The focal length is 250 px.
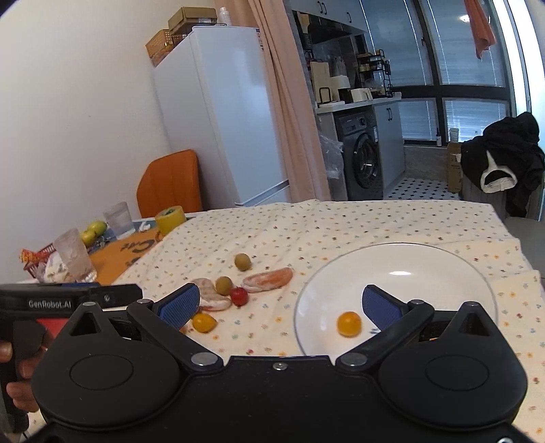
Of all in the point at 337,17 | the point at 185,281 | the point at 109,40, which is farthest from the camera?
the point at 337,17

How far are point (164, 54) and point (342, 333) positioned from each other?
144.6cm

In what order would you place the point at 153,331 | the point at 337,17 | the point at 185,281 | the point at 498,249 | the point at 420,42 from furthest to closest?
the point at 420,42, the point at 337,17, the point at 185,281, the point at 498,249, the point at 153,331

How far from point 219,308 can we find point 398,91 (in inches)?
110.80

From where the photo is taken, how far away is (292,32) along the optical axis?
3.458 ft

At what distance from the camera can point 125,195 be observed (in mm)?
1213

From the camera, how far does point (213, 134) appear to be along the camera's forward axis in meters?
1.023

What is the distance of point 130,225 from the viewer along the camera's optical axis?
691 millimetres

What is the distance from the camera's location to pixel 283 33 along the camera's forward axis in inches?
41.03

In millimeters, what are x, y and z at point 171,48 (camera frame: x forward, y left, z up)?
(985, 560, 911)

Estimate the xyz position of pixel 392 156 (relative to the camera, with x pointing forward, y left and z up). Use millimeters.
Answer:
(2223, -1079, 666)

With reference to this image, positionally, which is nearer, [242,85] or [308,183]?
[242,85]

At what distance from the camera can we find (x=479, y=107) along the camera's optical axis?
170.5 centimetres

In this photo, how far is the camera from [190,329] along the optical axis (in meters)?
0.289

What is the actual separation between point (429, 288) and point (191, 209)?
41.59 inches

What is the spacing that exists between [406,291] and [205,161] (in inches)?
42.89

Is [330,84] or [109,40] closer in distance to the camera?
[109,40]

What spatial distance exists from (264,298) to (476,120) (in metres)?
2.711

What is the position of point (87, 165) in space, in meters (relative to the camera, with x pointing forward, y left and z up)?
(1.019, 1.010, 0.313)

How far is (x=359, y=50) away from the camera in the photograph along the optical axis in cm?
224.8

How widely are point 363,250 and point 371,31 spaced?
118.00 inches

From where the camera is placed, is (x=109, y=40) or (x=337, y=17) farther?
(x=337, y=17)

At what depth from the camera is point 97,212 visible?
3.612 feet
